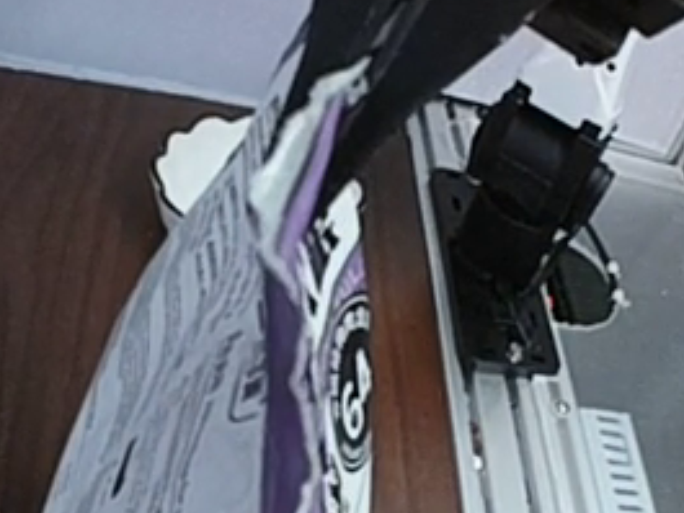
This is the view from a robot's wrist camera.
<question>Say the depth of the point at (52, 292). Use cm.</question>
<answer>50.1 cm</answer>
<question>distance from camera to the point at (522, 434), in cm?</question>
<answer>51.7 cm</answer>
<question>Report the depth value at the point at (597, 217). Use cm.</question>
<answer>70.2 cm</answer>
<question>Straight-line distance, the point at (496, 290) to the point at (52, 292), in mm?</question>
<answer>294 mm</answer>
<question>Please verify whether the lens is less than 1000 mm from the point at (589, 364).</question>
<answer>Yes</answer>
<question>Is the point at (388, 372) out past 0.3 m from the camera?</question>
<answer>Yes</answer>
